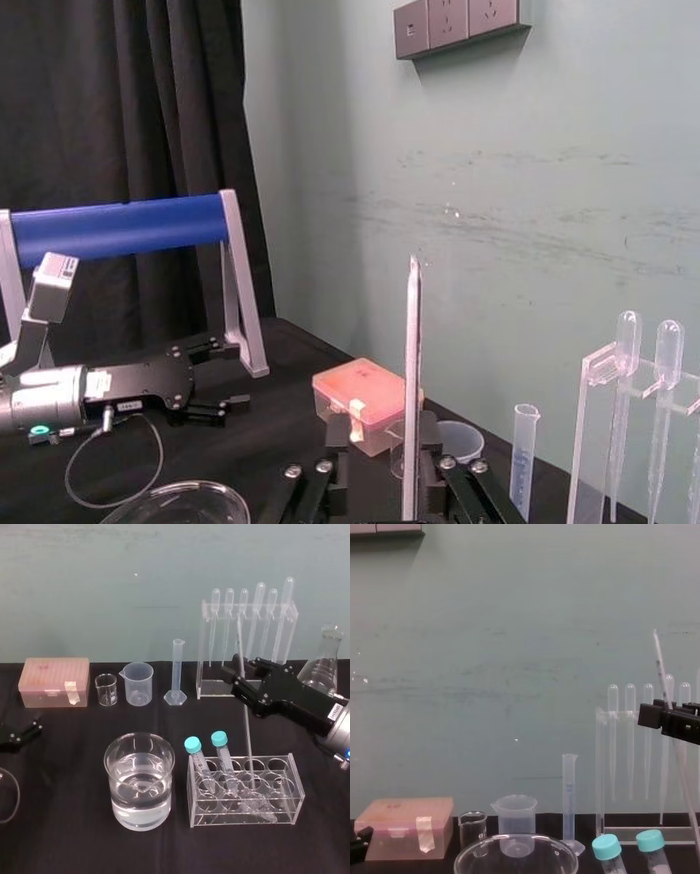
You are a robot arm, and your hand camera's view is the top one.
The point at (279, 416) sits 58.4 cm from the camera.
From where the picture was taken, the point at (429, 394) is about 102.0 cm away.
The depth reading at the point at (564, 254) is 68.9 cm.
